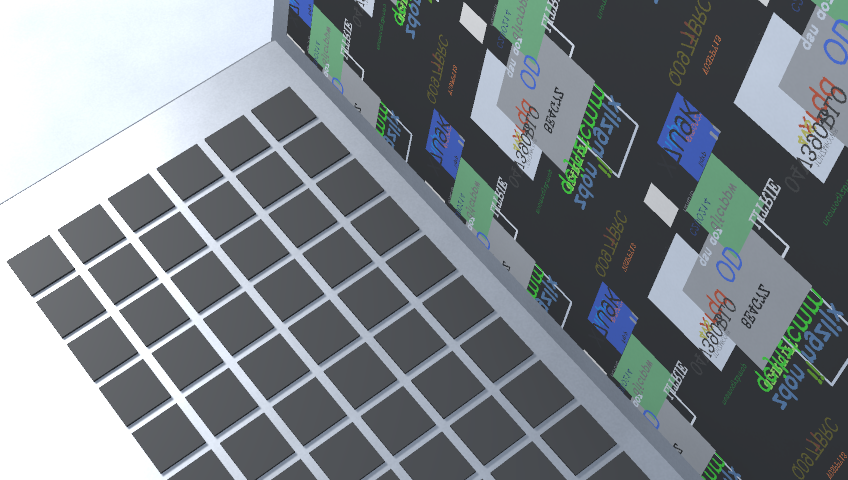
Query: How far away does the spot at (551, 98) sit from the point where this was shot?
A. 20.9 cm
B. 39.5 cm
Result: B
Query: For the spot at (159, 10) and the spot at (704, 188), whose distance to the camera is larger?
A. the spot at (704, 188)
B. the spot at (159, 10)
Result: B
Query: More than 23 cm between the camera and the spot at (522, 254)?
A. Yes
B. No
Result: A
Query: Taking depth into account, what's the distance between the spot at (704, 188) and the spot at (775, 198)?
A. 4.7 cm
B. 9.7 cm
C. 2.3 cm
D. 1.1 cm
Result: C
